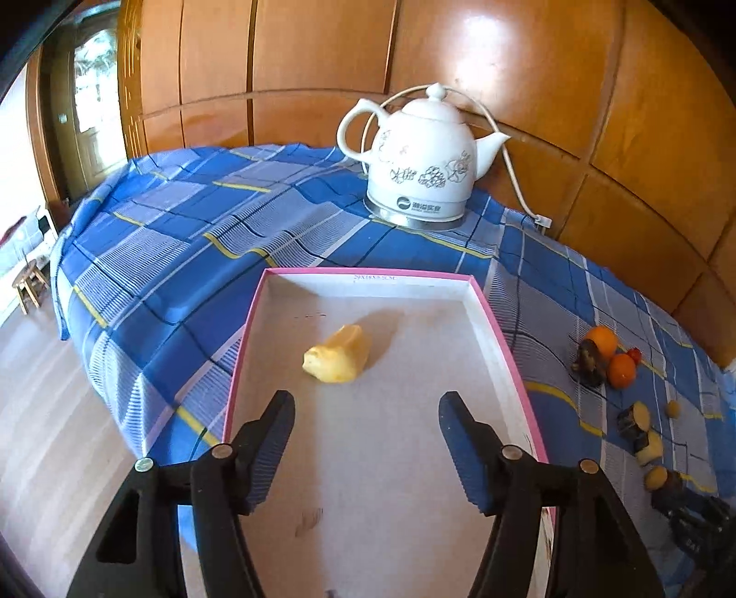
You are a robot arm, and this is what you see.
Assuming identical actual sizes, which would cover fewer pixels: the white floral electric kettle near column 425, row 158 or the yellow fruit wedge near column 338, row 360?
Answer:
the white floral electric kettle
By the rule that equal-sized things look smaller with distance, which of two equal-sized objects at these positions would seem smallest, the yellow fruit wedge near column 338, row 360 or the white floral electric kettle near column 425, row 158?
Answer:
the white floral electric kettle
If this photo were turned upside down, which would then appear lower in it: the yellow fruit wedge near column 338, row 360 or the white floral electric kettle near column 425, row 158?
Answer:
the white floral electric kettle
